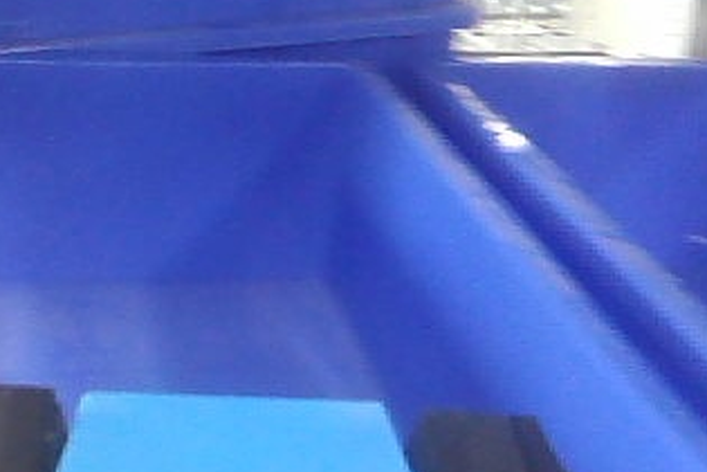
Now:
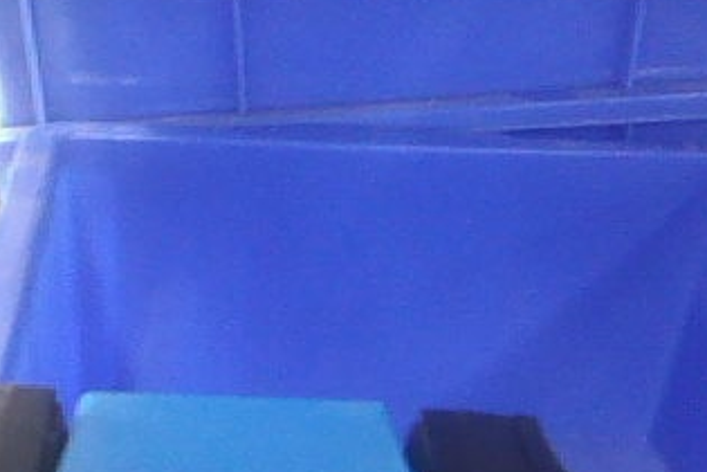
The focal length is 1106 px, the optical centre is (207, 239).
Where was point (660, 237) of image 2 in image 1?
[309, 123]
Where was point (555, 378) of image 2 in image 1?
[250, 232]
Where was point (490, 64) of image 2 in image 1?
[185, 4]
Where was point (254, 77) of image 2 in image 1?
[17, 17]
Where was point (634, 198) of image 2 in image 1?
[288, 96]
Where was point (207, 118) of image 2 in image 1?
out of view
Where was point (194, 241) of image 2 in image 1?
out of view
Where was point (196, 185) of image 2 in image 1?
out of view
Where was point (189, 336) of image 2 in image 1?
out of view
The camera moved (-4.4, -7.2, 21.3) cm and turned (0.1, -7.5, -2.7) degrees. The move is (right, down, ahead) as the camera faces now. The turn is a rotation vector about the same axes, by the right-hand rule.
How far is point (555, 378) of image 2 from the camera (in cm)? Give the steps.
In image 1: (250, 232)
Lens distortion: small
Corrected for the turn = (250, 232) rotated by (-0.1, 7.5, 2.7) degrees = (397, 239)
Disparity in x = 397 - 555 = -158 px
Pixels from centre = 397 - 207 = 190 px
Depth = (focal length * move right - pixels from centre * move ahead) / disparity = (1106 * (-4.4) - 190 * 21.3) / (-158) = (-4866.4 - 4047) / (-158) = -8913.4 / (-158) = 56.4 cm
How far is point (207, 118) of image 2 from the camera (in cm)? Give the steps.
In image 1: out of view, so can't triangulate
Depth: about 53.7 cm
